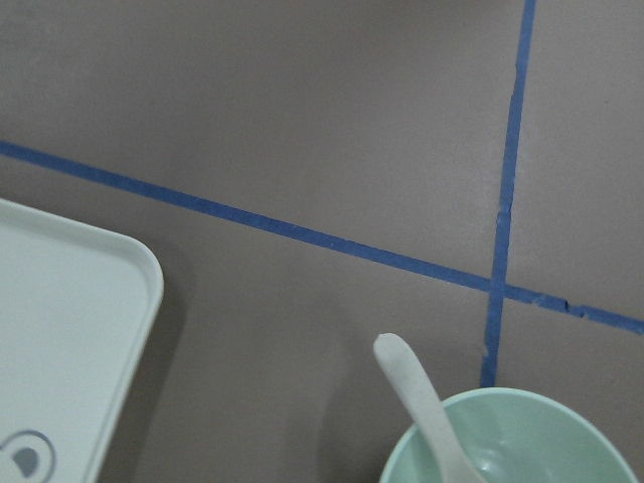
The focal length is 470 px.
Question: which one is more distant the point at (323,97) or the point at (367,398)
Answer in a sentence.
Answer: My answer is the point at (323,97).

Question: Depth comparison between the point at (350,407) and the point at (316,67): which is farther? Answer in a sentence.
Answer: That would be the point at (316,67).

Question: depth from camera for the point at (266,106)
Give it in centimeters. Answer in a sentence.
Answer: I'd say 34.4 cm.

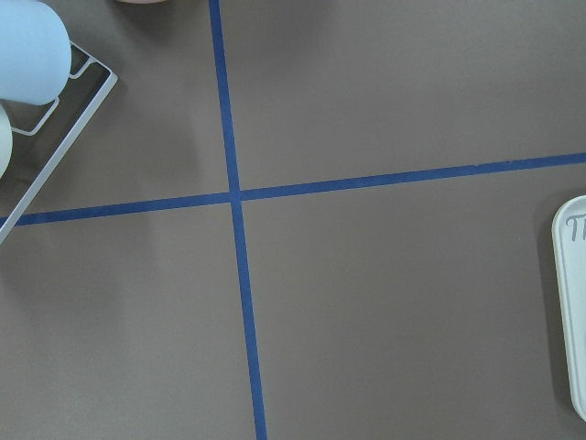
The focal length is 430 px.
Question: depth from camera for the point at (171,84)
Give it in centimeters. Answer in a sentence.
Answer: I'd say 40.4 cm.

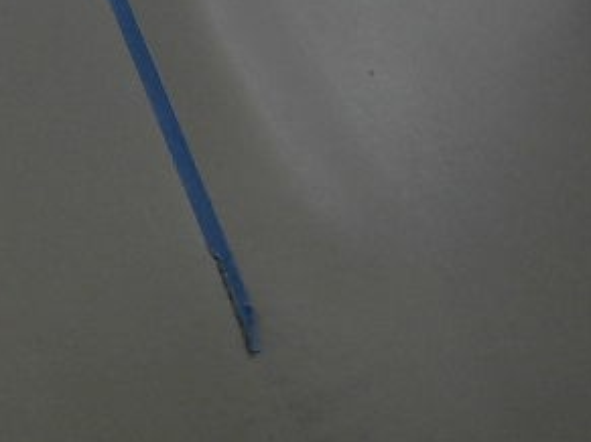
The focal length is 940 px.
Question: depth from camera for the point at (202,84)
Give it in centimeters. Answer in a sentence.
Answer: I'd say 50.2 cm.

